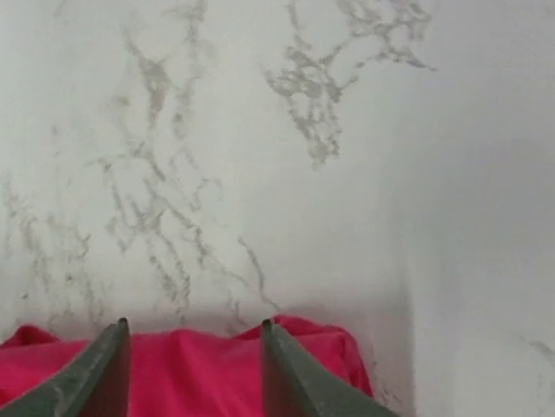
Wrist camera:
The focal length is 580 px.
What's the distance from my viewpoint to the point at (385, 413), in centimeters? 8.9 centimeters
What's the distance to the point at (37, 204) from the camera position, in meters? 0.313 meters
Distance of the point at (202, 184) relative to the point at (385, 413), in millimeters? 189 millimeters
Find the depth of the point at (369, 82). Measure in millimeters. 237 millimeters
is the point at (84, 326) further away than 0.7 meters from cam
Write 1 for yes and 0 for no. 0
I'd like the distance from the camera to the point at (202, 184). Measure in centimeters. 26.6 centimeters
